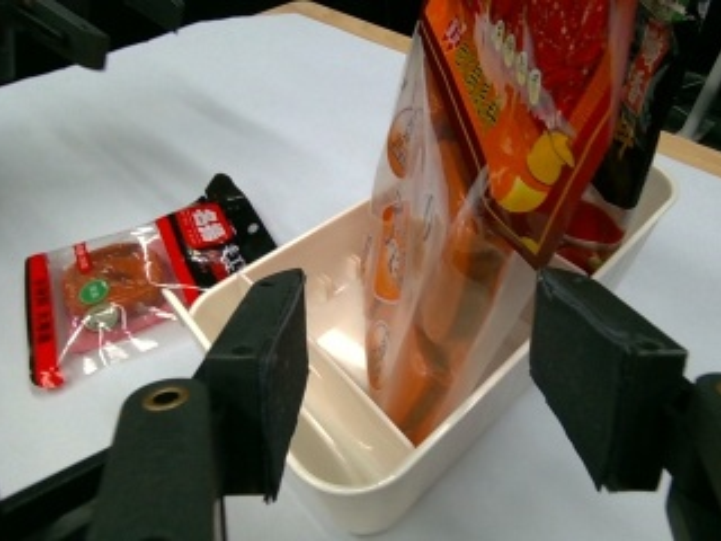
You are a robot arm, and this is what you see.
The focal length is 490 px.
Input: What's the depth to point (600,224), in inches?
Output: 8.8
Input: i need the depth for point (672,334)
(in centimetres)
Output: 28.9
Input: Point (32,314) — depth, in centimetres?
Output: 29.8
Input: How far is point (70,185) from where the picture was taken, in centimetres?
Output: 41.2
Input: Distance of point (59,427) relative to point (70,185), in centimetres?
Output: 22.7
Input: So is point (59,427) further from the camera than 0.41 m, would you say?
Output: no
